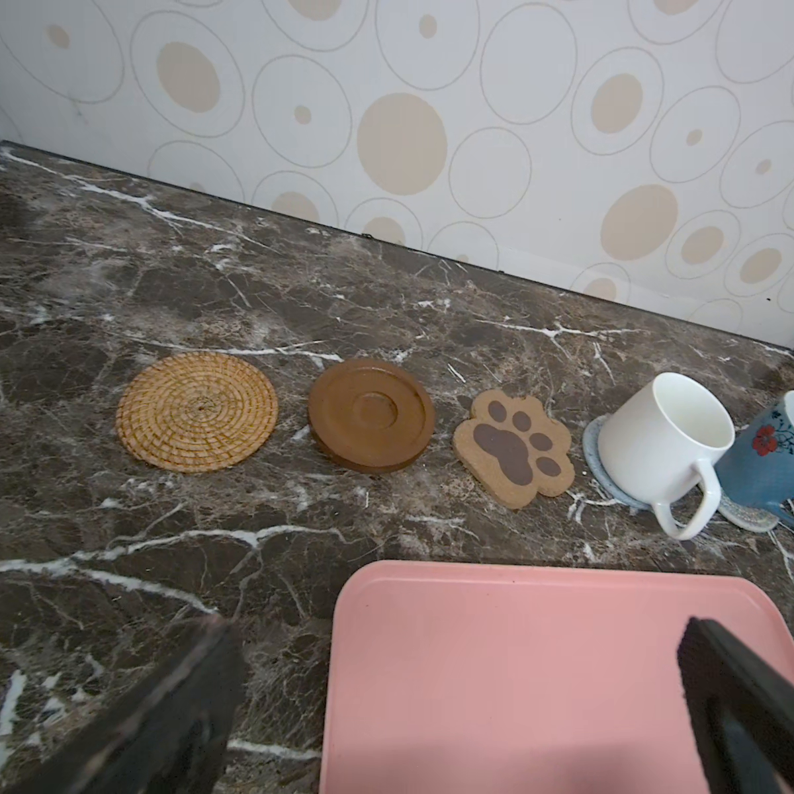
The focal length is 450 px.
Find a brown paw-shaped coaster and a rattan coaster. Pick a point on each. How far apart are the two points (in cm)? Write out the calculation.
Brown paw-shaped coaster: at (512, 444), depth ≈ 41.6 cm
Rattan coaster: at (198, 403), depth ≈ 34.1 cm
Difference across the image ≈ 25.1 cm
Depth difference = 41.6 − 34.1 = 7.5 cm
Total distance = √(difference across the image² + depth difference²) = √(25.1² + 7.5²) = 26.2 cm
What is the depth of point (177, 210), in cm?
47.1
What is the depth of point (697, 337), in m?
0.677
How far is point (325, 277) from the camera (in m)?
0.484
